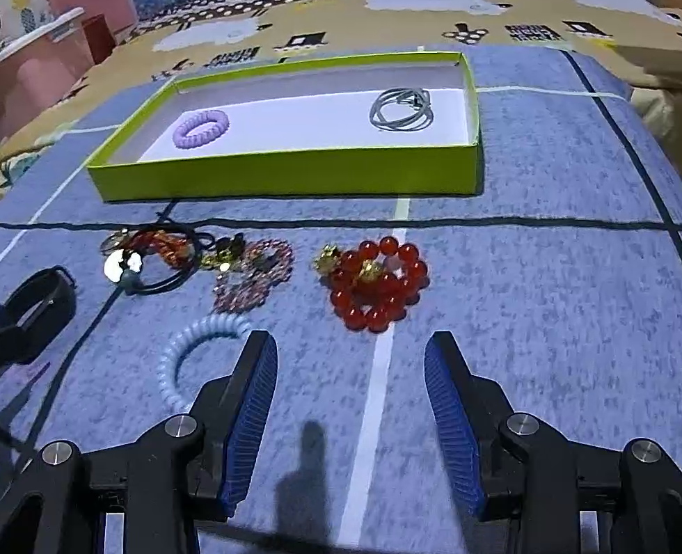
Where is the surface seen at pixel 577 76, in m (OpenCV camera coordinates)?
(0.216, -0.178, 0.315)

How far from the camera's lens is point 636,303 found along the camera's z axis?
0.162 meters

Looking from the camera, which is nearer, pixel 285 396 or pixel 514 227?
pixel 285 396

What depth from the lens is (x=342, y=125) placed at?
30.4cm

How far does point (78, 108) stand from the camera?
2.204ft

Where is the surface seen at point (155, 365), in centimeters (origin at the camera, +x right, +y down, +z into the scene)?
(-8.7, 4.3, 18.6)

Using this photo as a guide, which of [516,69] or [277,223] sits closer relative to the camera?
[277,223]

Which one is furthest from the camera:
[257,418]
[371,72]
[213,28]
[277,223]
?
[213,28]

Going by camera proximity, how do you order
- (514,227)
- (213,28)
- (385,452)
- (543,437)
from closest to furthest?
(543,437) → (385,452) → (514,227) → (213,28)

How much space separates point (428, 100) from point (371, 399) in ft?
0.759

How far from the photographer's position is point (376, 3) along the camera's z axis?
2.799 ft

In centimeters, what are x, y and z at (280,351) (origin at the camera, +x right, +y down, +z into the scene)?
(-2.6, 3.2, 18.2)

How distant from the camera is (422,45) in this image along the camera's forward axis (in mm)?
602

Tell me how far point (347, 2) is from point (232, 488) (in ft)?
3.572

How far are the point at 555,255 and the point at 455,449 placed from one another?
139 mm

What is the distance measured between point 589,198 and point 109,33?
159.7 cm

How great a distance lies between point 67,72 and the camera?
938 mm

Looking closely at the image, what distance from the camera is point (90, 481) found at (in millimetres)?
66

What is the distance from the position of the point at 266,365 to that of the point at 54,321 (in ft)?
0.566

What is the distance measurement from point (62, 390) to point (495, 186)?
10.22 inches

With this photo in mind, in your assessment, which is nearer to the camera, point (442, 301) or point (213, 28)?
point (442, 301)

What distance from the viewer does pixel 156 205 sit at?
27.7 cm

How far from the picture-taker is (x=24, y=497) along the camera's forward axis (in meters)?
0.054
